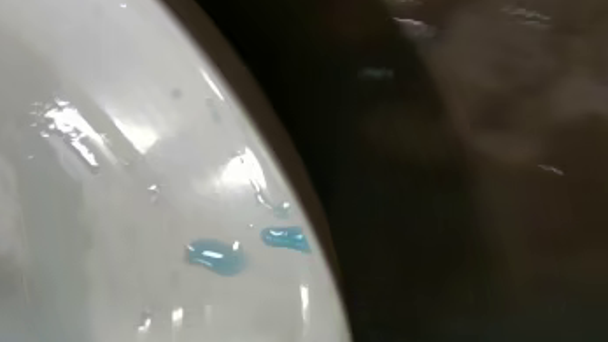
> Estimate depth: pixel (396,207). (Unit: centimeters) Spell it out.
Ten centimetres
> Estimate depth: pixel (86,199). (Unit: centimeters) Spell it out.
Twelve centimetres
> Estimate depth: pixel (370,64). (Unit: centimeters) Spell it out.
Nine centimetres
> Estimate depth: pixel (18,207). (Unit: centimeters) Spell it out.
Twelve centimetres
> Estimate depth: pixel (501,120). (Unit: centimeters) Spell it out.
Nine centimetres
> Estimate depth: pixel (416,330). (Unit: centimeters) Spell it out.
Twelve centimetres
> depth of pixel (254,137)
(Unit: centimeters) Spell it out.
Ten centimetres
